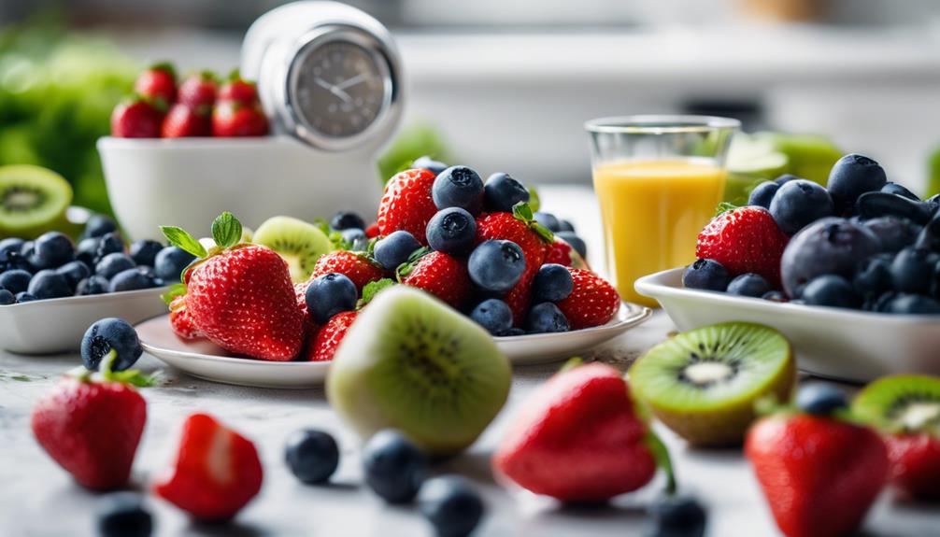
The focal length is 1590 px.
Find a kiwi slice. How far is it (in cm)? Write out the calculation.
Location: (419, 372)
Edges: (339, 346), (505, 402)
Span in pixels = sqrt((505 - 339)**2 + (402 - 346)**2) = 175 px
Actual span ~ 5.2 cm
Distance from the camera = focal length * actual span / span in pixels = 1590 * 5.2 / 175 = 47.2 cm
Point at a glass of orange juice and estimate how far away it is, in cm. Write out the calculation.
Location: (656, 189)
Edges: (626, 298), (676, 116)
Span in pixels = sqrt((676 - 626)**2 + (298 - 116)**2) = 189 px
Actual span ~ 8.3 cm
Distance from the camera = focal length * actual span / span in pixels = 1590 * 8.3 / 189 = 69.8 cm
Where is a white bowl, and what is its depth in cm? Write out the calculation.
Location: (230, 181)
Edges: (106, 181), (379, 181)
Span in pixels = 379 - 106 = 273 px
Actual span ~ 13.0 cm
Distance from the camera = focal length * actual span / span in pixels = 1590 * 13.0 / 273 = 75.7 cm
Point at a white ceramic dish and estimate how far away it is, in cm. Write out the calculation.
Location: (313, 371)
Edges: (144, 348), (648, 315)
Span in pixels = sqrt((648 - 144)**2 + (348 - 315)**2) = 505 px
Actual span ~ 17.8 cm
Distance from the camera = focal length * actual span / span in pixels = 1590 * 17.8 / 505 = 56.0 cm
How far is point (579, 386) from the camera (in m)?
0.446
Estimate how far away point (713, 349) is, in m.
0.504
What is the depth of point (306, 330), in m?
0.576
